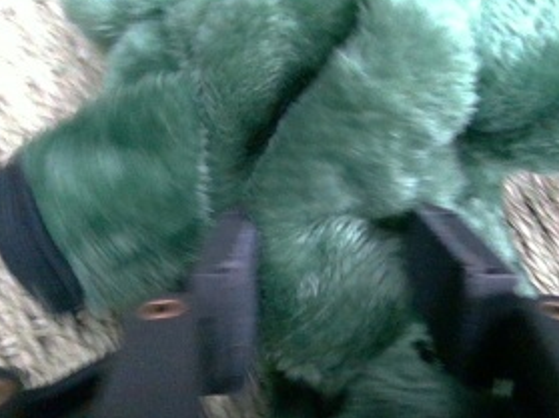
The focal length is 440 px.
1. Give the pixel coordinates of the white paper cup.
can't see any white paper cup
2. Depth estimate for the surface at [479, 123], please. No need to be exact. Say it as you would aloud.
nine centimetres
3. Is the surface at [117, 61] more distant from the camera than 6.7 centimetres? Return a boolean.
true
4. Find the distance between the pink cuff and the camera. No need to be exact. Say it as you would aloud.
not in view
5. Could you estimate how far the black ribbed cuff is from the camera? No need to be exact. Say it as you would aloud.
ten centimetres
